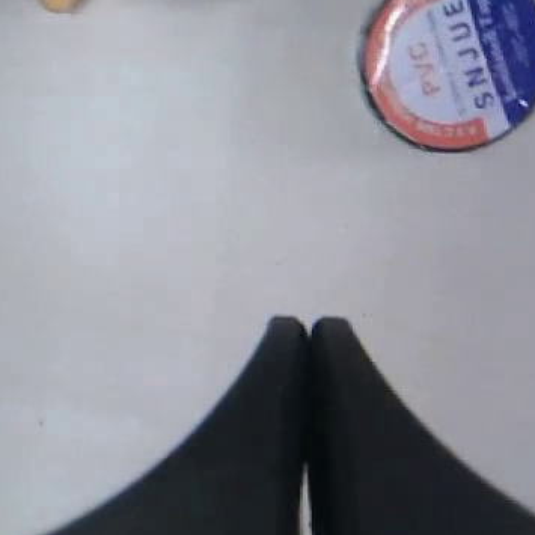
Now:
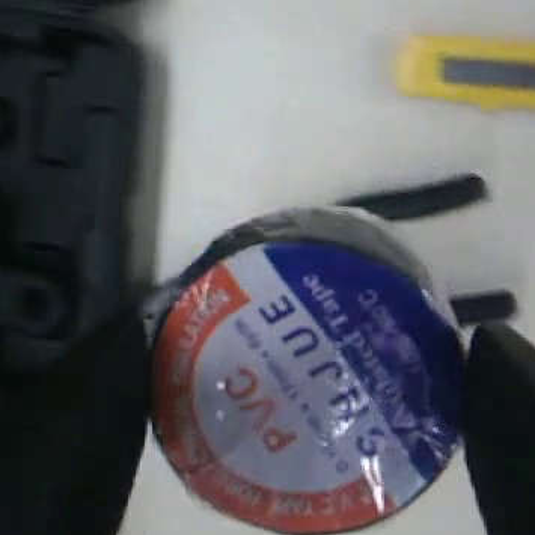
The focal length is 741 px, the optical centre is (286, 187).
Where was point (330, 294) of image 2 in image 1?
moved
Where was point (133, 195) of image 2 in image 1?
out of view
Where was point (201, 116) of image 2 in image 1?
out of view
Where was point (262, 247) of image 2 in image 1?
moved
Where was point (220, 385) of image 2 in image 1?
moved
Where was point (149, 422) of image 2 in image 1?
on the gripper
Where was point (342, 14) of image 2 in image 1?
out of view
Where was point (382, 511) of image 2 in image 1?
moved
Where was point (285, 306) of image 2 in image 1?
moved
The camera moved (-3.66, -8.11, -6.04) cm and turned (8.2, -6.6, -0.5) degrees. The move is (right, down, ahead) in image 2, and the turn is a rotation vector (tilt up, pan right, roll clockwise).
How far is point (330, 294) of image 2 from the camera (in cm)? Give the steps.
Same point in image 1: it moved, so can't triangulate
Estimated depth ≈ 11.4 cm
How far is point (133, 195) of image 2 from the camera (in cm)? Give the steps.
Same point in image 1: out of view, so can't triangulate
Estimated depth ≈ 28.7 cm
